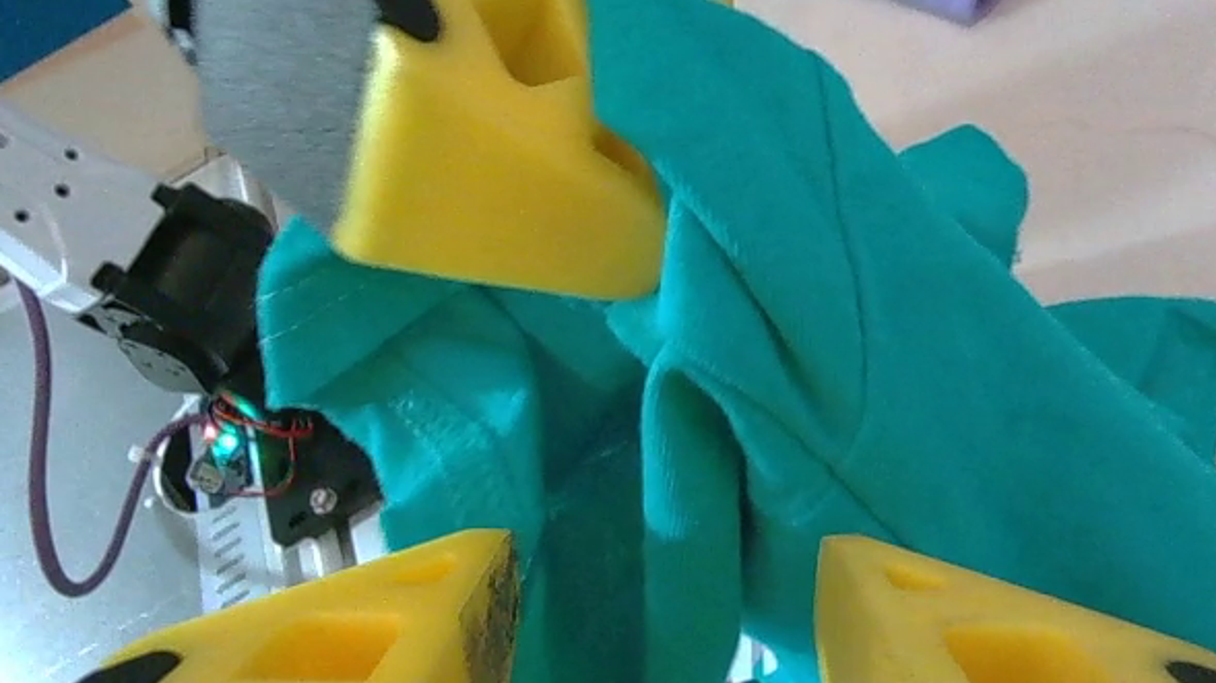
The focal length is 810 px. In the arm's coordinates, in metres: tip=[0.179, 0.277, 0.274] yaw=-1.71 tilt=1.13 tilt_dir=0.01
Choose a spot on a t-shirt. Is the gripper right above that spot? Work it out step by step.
T-shirt: at (713, 469)
Going straight down, the gripper lands at: (686, 589)
Offset right in the picture: about 0.007 m
Offset up in the picture: about 0.011 m
Picture right, in the arm's axes = (cos(yaw), sin(yaw)) = (cos(-1.71), sin(-1.71)) = (-0.139, -0.990)
Picture up, in the arm's axes = (-sin(yaw), cos(yaw)) = (0.990, -0.139)
Move = offset right * picture right + offset up * picture up = 0.007 * (-0.139, -0.990) + 0.011 * (0.990, -0.139) = (0.010, -0.008) m
Goal = tip + move = (0.179, 0.277) + (0.010, -0.008) = (0.189, 0.269) m
Length of the move = sqrt(0.010^2 + (-0.008)^2) = 0.013 m
Lined up (within 0.02 m)? 0.013 < 0.02, so yes
